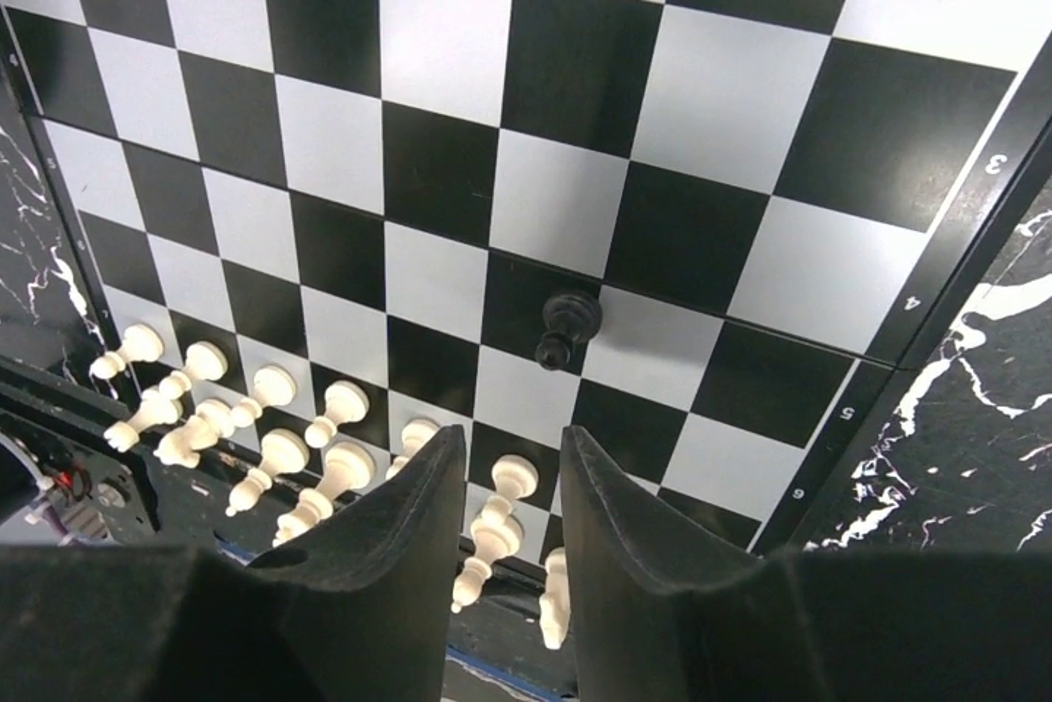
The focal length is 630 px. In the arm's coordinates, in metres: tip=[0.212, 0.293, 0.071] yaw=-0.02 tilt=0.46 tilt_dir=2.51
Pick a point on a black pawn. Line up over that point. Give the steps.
Black pawn: pixel (570, 307)
Spot straight below the gripper: (566, 353)
Gap right in the image ~ 0.001 m
Gap up in the image ~ 0.017 m
Image right, in the arm's axes = (cos(yaw), sin(yaw)) = (cos(-0.02), sin(-0.02)) = (1.000, -0.020)
Image up, in the arm's axes = (-sin(yaw), cos(yaw)) = (0.020, 1.000)
Move = gap right * image right + gap up * image up = 0.001 * (1.000, -0.020) + 0.017 * (0.020, 1.000) = (0.001, 0.017) m
Goal = tip + move = (0.212, 0.293) + (0.001, 0.017) = (0.213, 0.310) m
Distance to move = sqrt(0.001**2 + 0.017**2) = 0.017 m
Lined up to begin with (within 0.02 m)? 0.017 < 0.02, so yes
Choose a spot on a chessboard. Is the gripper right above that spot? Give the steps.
Chessboard: pixel (355, 171)
Spot straight below the gripper: (566, 353)
Gap right in the image ~ -0.061 m
Gap up in the image ~ 0.046 m
Image right, in the arm's axes = (cos(yaw), sin(yaw)) = (cos(-0.02), sin(-0.02)) = (1.000, -0.020)
Image up, in the arm's axes = (-sin(yaw), cos(yaw)) = (0.020, 1.000)
Move = gap right * image right + gap up * image up = -0.061 * (1.000, -0.020) + 0.046 * (0.020, 1.000) = (-0.060, 0.047) m
Goal = tip + move = (0.212, 0.293) + (-0.060, 0.047) = (0.152, 0.340) m
Distance to move = sqrt((-0.060)**2 + 0.047**2) = 0.076 m
Lined up (within 0.02 m)? 0.076 >= 0.02, so no
